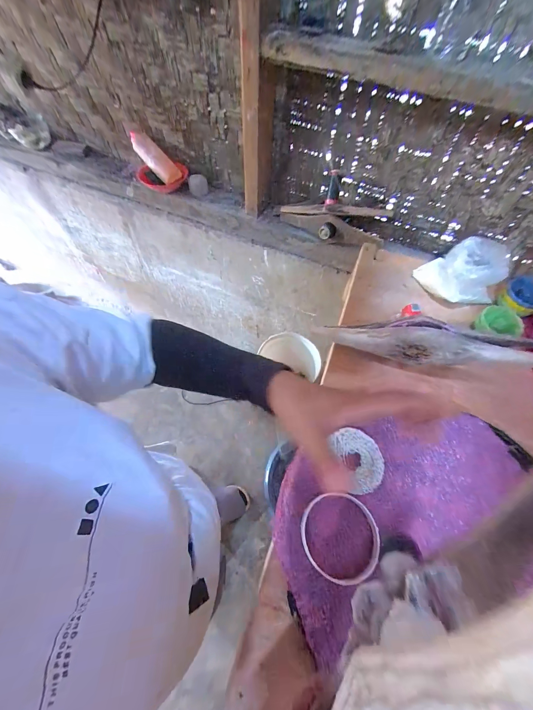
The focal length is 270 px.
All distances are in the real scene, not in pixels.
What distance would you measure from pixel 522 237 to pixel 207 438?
4.165 ft

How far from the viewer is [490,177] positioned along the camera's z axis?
1.913 feet

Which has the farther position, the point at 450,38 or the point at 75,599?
the point at 450,38

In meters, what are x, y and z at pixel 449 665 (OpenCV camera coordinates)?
(0.077, 0.131, 0.112)

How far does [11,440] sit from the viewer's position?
17.4 cm

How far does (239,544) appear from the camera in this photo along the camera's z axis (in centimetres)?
106.1

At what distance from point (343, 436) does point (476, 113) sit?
0.680 meters

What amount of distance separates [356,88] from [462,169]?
0.954 feet

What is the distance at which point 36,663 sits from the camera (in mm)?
154

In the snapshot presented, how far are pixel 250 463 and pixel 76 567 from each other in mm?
1063

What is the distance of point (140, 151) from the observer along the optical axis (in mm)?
868

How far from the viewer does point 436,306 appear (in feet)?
1.648

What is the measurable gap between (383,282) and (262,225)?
0.435 metres

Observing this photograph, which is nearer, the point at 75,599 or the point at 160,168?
the point at 75,599

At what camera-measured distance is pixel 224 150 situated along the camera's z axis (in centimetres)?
83.5

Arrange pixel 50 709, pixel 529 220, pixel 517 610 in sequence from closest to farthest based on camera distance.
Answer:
pixel 517 610 < pixel 50 709 < pixel 529 220

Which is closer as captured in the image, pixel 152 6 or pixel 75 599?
pixel 75 599

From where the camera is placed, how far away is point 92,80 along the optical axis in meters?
0.818

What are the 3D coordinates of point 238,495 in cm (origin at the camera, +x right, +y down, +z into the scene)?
(-12.1, 61.1, 115.3)

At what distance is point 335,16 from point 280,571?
3.021ft

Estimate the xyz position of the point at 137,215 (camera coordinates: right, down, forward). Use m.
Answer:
(-0.461, -0.500, 0.951)

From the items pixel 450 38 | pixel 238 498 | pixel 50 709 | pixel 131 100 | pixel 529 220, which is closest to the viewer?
pixel 50 709

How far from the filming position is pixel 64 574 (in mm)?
181
